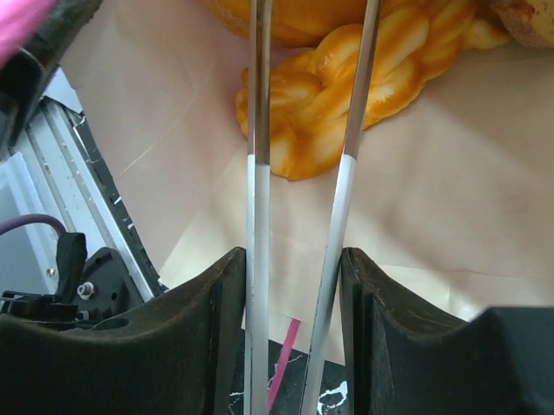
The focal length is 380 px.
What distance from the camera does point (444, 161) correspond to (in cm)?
25.1

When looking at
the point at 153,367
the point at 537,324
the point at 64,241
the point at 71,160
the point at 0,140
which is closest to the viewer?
the point at 537,324

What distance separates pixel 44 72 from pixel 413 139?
0.235 meters

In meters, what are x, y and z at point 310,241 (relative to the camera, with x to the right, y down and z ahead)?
(0.024, 0.024, 0.268)

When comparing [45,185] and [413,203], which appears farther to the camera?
[45,185]

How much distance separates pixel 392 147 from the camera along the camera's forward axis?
26.6 centimetres

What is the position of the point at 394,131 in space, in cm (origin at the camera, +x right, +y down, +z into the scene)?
(8.6, -5.6, 26.9)

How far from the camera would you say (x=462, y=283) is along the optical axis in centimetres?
22.5

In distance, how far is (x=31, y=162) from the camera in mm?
448

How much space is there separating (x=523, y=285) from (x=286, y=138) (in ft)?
0.565

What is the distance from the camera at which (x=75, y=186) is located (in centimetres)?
40.6

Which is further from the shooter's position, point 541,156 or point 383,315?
point 541,156

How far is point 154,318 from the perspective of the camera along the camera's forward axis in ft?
0.261

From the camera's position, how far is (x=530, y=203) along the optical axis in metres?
0.221

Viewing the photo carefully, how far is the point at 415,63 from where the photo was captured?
9.17 inches

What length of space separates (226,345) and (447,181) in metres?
0.194

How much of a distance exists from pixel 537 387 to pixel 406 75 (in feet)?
0.765

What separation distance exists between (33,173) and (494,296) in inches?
18.30

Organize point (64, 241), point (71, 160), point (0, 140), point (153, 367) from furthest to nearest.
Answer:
point (71, 160) > point (64, 241) > point (0, 140) > point (153, 367)

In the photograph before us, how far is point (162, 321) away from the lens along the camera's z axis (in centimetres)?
7.7

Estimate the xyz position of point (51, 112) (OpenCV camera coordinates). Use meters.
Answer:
(-0.258, -0.110, 0.463)

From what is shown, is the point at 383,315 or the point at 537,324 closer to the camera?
the point at 537,324
